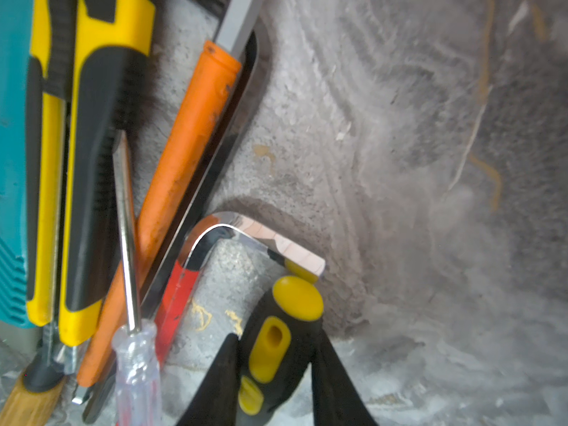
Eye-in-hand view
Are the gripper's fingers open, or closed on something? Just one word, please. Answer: Closed
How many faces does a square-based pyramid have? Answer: A square-based pyramid has five faces.
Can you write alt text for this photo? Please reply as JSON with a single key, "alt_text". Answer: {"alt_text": "Assorted hand tools on a grey marbled surface, with a black and yellow handle between dark gripper fingers"}
Estimate the true distance between the black-and-yellow screwdriver at (279,320) and the bent hex key at (240,231). (Unit: millimeters) A rough figure will do. Don't use digits. Answer: thirty-two millimetres
i need the depth for the bent hex key at (240,231)
(Unit: millimeters) A rough figure will do. Don't use digits. Answer: eighty-eight millimetres
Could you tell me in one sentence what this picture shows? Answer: A dark gripper holds a black and yellow handle over a grey marbled surface, with a cluster of colourful hand tools on the left.
